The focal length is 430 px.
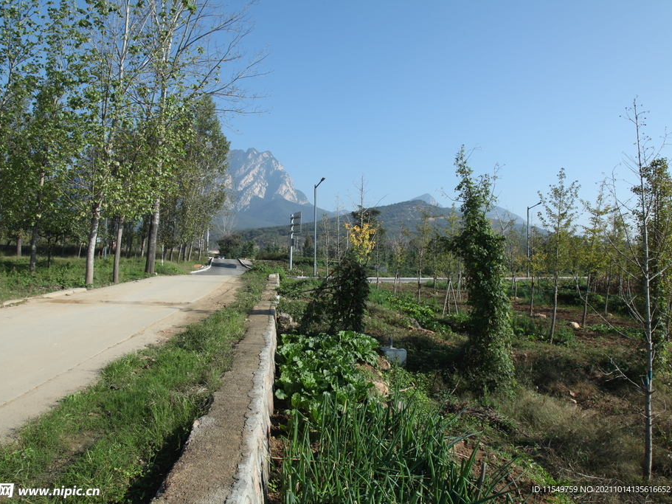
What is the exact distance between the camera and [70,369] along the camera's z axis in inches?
190

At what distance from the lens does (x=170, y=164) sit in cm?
1522

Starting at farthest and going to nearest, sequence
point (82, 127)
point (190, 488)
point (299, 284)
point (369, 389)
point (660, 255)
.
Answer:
point (299, 284) → point (82, 127) → point (660, 255) → point (369, 389) → point (190, 488)

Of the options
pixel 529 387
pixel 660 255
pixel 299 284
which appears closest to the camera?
pixel 660 255

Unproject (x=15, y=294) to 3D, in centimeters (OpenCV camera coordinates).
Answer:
(-791, 104, 1031)

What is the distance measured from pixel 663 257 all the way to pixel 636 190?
1952mm

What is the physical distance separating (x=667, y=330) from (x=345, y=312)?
21.8ft

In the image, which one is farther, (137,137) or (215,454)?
(137,137)

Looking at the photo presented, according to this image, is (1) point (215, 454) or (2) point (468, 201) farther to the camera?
(2) point (468, 201)

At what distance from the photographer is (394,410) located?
3.67 m

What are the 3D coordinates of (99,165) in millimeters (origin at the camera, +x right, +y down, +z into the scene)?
(-7613, -2771, 13529)

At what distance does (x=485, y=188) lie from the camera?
8116mm

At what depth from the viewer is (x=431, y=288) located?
25174mm

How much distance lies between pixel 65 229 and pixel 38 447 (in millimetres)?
22028

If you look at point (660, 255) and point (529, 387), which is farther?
point (529, 387)

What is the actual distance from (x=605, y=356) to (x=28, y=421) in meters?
9.48

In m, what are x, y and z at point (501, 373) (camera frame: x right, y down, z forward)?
(2.76, 2.03, 7.29)

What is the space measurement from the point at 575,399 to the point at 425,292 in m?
15.2

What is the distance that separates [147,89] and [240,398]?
15.4 metres

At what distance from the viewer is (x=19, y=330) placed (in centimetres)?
672

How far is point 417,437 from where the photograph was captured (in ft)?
10.8

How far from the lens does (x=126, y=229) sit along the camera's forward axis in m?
39.7

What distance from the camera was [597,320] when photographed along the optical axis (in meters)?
14.9
